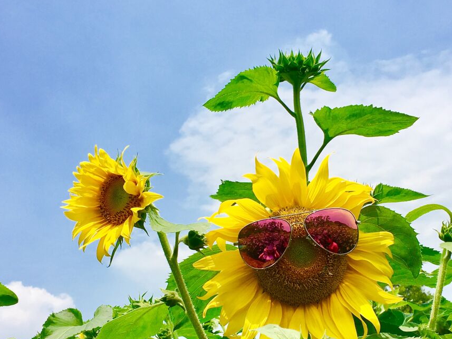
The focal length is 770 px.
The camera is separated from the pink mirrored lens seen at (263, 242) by 86.1 centimetres.
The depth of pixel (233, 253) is 87.1 centimetres.
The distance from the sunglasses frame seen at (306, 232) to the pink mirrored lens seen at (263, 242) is 5.2 centimetres.
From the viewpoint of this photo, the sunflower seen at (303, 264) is 90.2 centimetres away.
